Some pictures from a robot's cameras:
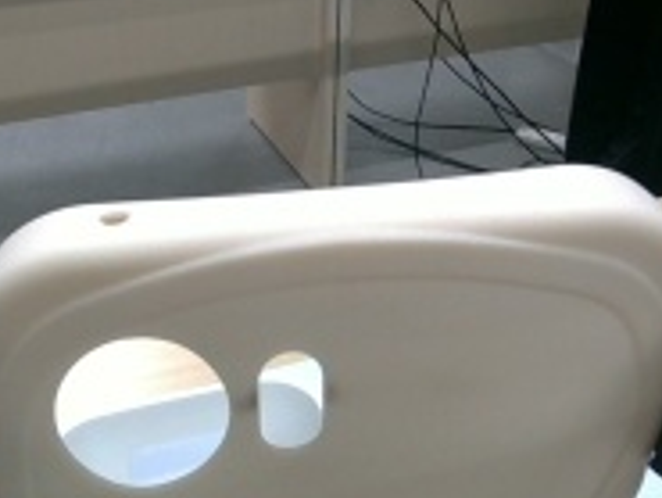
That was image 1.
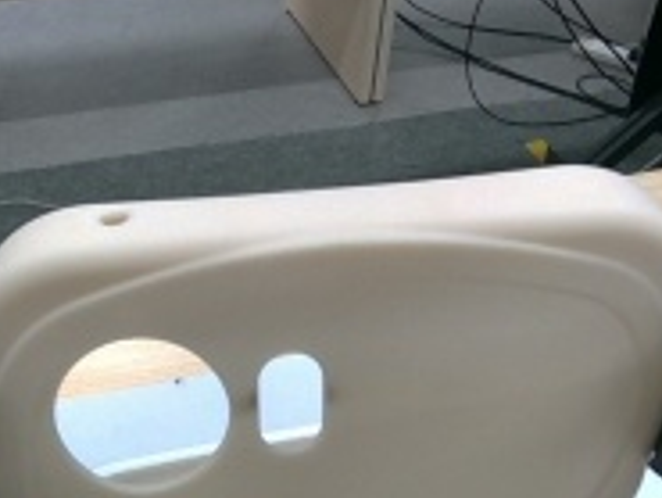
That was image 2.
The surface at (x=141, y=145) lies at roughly 5 ft from the camera.
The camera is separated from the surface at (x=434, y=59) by 7 ft.
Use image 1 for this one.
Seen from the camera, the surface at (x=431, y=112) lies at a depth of 8 ft.
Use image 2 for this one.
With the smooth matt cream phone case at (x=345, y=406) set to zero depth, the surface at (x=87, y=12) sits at 7 ft.
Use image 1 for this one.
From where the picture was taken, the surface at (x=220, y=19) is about 5 ft away.
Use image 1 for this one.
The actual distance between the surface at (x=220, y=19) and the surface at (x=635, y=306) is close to 5 ft.
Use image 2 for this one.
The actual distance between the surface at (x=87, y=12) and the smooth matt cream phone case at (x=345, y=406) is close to 7 ft.
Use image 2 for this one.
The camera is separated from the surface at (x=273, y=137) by 6 ft.
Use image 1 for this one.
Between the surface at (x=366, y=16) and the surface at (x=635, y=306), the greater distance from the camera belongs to the surface at (x=366, y=16).
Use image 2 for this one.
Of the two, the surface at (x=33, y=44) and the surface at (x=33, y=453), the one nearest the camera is the surface at (x=33, y=453).
